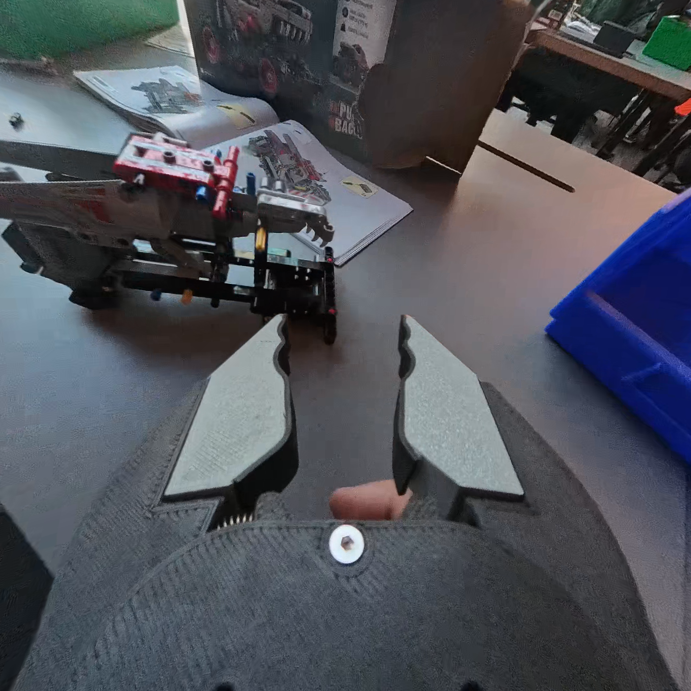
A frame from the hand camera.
1. From where the camera sits, does the model at (187,224) lie nearer than point (322,91)?
yes
2. Point (475,551) is less than 3 inches from camera, true?
yes
3. Tell me: point (235,18) or point (595,225), which is nearer the camera?
point (235,18)
4. Who is nearer to the camera, point (362,488) or point (217,503)?
point (217,503)
5. If you stretched a string from point (475,551) straight to the model at (187,224), how long would it be? Measure in inches.
approximately 7.1 inches
6. Estimate the camera's range to point (328,455). Measure in inches.
approximately 6.5 inches
